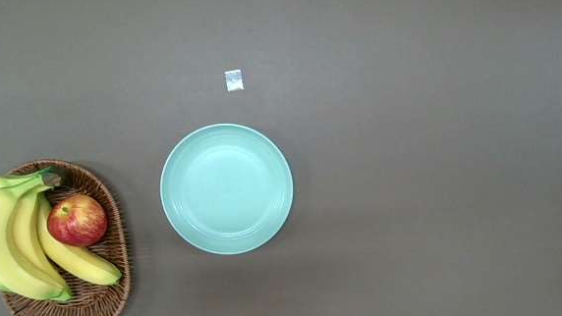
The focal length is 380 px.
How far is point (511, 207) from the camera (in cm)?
60.3
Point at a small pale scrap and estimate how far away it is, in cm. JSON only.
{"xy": [234, 79], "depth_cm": 57.4}
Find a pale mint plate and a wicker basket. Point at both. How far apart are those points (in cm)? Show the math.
Pale mint plate: pixel (227, 187), depth ≈ 59.0 cm
Wicker basket: pixel (97, 297), depth ≈ 60.7 cm
Gap in the image plane ≈ 27.4 cm
Depth gap = 60.7 − 59.0 = 1.7 cm
Straight-line distance = √(gap in the image plane² + depth gap²) = √(27.4² + 1.7²) = 27.5 cm
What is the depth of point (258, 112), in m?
0.581
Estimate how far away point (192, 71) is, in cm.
57.2
